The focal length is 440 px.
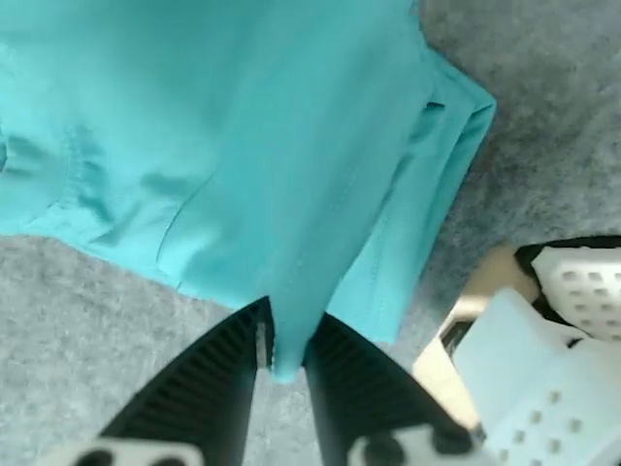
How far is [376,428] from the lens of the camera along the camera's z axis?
0.083 m

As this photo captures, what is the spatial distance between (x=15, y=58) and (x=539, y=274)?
0.747 ft

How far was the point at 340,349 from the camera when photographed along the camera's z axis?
0.108m

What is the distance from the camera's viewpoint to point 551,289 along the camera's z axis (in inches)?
7.55

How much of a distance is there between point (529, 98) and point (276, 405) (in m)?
0.188

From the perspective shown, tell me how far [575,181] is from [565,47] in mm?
54

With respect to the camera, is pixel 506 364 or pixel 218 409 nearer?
pixel 218 409

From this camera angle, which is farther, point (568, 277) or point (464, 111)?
point (568, 277)

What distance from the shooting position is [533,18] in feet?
0.531

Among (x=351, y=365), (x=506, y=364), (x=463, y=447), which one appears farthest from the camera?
(x=506, y=364)

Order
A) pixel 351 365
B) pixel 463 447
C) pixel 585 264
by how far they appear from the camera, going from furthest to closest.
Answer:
pixel 585 264
pixel 351 365
pixel 463 447

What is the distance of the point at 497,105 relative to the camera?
0.570 feet

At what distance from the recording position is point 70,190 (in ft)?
0.570

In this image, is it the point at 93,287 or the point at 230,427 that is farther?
the point at 93,287

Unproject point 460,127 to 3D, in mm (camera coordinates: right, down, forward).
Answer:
(55, -39, 159)

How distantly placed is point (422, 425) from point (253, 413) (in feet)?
0.566

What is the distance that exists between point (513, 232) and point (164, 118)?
153 mm

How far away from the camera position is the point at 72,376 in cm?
22.9

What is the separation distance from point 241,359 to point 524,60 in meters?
0.151

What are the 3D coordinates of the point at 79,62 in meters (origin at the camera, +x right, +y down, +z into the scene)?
(-0.083, -0.062, 0.158)

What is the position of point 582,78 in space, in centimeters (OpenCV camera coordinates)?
(10.6, -6.0, 16.9)

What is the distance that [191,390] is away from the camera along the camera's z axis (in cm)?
9.2

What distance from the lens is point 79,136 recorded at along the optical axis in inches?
6.67
